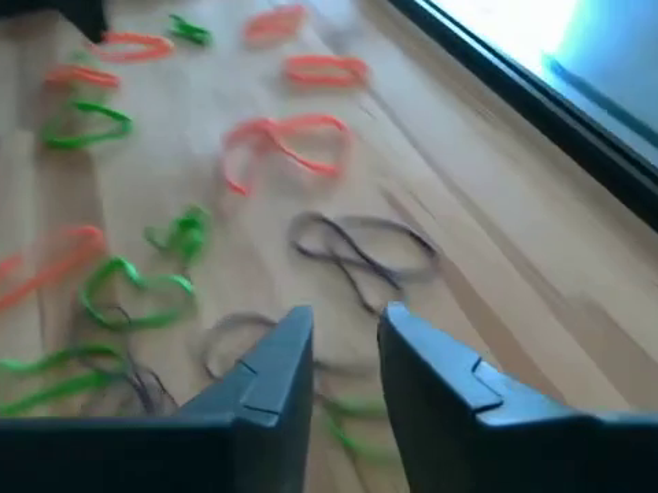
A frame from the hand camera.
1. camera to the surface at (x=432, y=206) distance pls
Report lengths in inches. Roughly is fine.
12 in
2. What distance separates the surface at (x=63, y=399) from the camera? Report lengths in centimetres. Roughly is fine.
22 cm
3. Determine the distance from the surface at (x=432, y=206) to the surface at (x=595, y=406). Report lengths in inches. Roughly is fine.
6 in
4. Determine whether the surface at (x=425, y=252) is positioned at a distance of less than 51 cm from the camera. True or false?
true
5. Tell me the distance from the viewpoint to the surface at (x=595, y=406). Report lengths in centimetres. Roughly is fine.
22 cm
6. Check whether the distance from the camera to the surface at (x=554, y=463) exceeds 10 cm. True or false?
false
